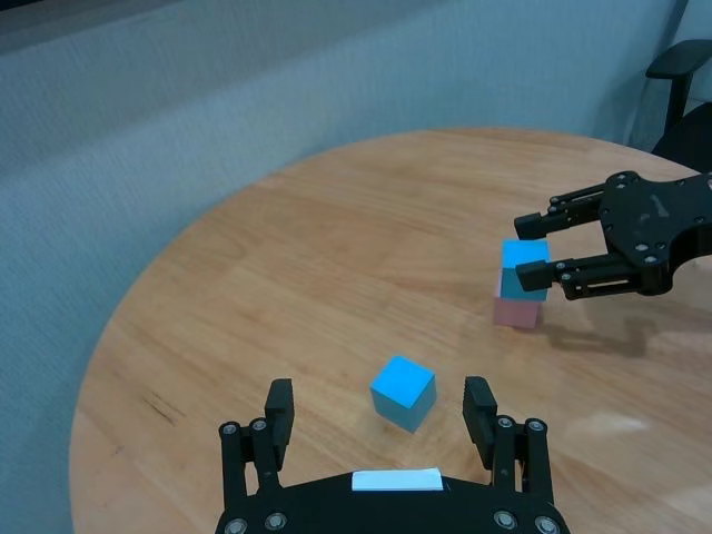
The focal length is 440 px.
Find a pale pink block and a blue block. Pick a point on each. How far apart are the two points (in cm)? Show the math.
Pale pink block: pixel (520, 314), depth ≈ 31.1 cm
Blue block: pixel (404, 388), depth ≈ 26.6 cm
Difference across the image ≈ 9.7 cm
Depth difference = 31.1 − 26.6 = 4.5 cm
Distance = √(difference across the image² + depth difference²) = √(9.7² + 4.5²) = 10.7 cm
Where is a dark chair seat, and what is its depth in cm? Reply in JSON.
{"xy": [685, 145], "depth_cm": 101.1}
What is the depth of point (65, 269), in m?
0.464
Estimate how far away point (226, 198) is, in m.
0.544
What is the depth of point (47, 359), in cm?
49.3
